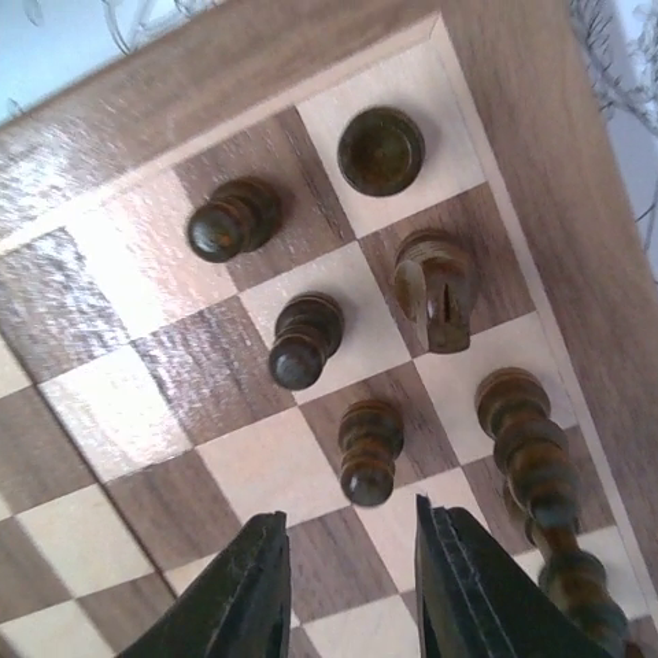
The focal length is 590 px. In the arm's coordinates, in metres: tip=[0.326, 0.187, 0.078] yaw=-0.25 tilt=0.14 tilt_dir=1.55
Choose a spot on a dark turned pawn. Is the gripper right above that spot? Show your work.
Dark turned pawn: at (311, 322)
Going straight down, the gripper lands at: (369, 464)
Offset right in the picture ~ -0.012 m
Offset up in the picture ~ 0.026 m
Picture right, in the arm's axes = (cos(yaw), sin(yaw)) = (cos(-0.25), sin(-0.25)) = (0.969, -0.247)
Picture up, in the arm's axes = (-sin(yaw), cos(yaw)) = (0.247, 0.969)
Move = offset right * picture right + offset up * picture up = -0.012 * (0.969, -0.247) + 0.026 * (0.247, 0.969) = (-0.005, 0.028) m
New position = tip + move = (0.326, 0.187) + (-0.005, 0.028) = (0.321, 0.215) m
Length of the move = sqrt((-0.005)**2 + 0.028**2) = 0.028 m
Lined up (within 0.02 m)? 0.028 >= 0.02, so no
